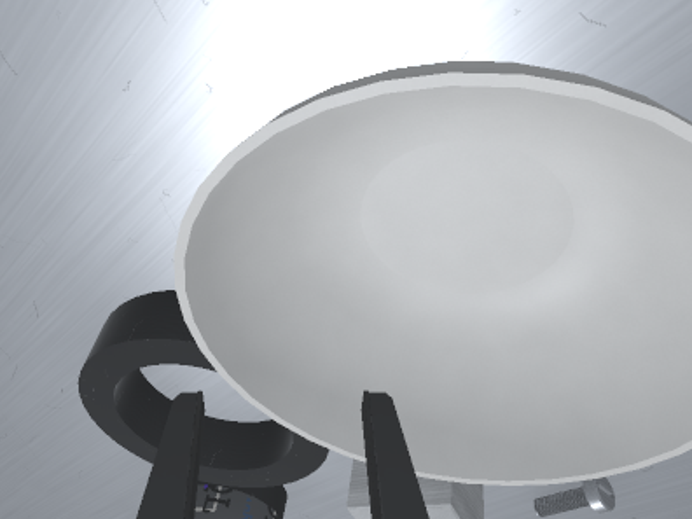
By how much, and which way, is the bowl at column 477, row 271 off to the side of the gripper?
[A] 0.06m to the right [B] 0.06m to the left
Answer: A
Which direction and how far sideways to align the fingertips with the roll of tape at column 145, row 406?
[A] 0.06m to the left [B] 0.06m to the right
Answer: A
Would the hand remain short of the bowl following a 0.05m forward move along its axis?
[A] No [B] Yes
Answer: B
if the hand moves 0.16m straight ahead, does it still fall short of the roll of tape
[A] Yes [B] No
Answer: B
